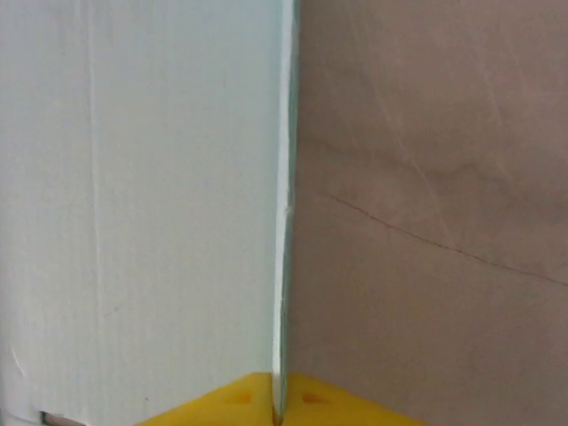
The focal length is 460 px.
<question>Compute the norm of the vector from the surface at <405, 327> to the surface at <176, 245>. Spell it out.</question>
<answer>six centimetres</answer>
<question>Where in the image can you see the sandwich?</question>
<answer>no sandwich in view</answer>
